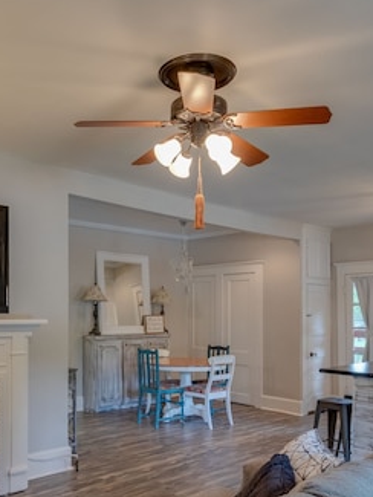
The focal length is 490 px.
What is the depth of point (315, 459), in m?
1.976
